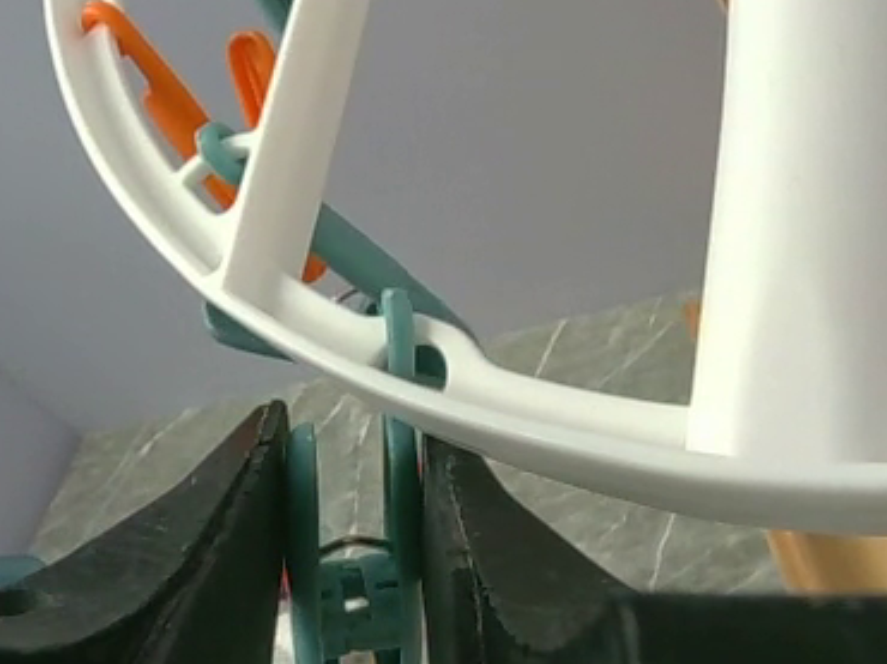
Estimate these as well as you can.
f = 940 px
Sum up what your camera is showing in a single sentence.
My dark gripper is closed around a teal clip hanging from a white plastic hanger, with more teal and orange clips nearby.

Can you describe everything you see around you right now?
I see a curved white plastic frame with thick white bars, and teal and orange plastic clips hanging from it. My dark gripper fingers are on either side of a teal clip at the bottom. Behind them are a grey veined surface that looks like marble and a plain greyish-purple surface.

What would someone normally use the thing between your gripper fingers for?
It is a clip normally used to hold laundry in place while it dries.

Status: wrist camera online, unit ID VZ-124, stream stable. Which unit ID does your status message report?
VZ-124

